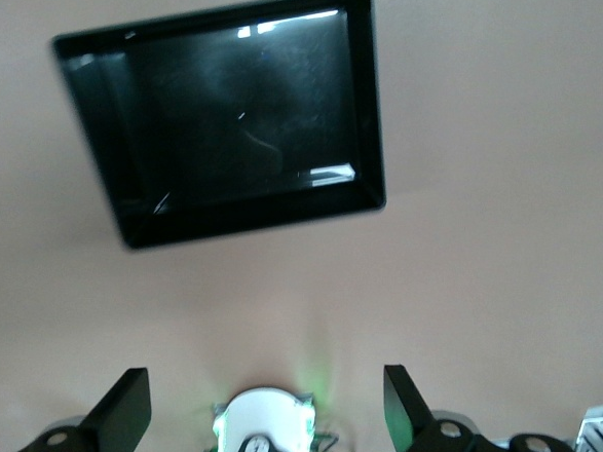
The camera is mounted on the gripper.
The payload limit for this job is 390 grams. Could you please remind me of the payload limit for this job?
390 grams
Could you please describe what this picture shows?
A shiny black rectangular tray lies on a plain pale surface, with black gripper fingers and a white rounded part glowing green at the bottom edge.
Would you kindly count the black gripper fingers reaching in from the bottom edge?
There are two black gripper fingers.
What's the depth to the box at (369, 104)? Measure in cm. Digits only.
49.5
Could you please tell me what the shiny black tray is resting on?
A plain, pale surface
